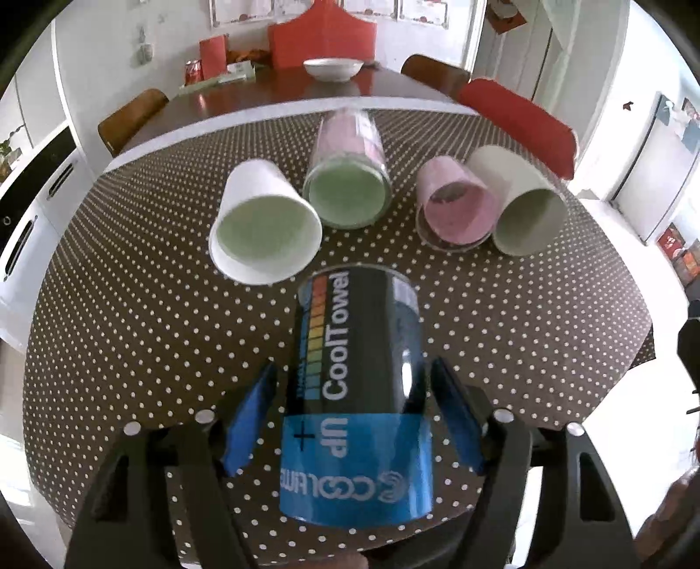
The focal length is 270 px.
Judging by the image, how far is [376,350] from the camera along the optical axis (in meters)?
0.100

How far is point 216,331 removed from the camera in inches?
6.62

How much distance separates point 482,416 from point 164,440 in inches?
4.10

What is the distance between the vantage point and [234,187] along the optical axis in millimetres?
164

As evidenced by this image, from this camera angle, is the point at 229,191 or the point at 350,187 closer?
the point at 229,191

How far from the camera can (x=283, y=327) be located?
0.572 feet

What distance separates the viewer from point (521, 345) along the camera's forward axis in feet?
0.567

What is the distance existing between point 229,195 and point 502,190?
0.679ft

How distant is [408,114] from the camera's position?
415 mm

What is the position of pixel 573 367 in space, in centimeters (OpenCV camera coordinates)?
(18.5, 6.2, 16.2)

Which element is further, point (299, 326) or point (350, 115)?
point (350, 115)

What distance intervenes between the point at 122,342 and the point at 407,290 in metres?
0.215

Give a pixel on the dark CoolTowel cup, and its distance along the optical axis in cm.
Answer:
[357,394], 9.0 cm

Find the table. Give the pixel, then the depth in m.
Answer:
[131, 333], 0.159 m

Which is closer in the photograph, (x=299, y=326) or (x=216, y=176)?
(x=299, y=326)

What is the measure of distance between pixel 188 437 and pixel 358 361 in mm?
65

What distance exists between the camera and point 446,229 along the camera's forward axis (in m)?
0.218

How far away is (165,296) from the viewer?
18.0 centimetres

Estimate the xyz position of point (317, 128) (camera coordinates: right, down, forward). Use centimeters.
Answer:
(-5.2, -24.5, 34.8)
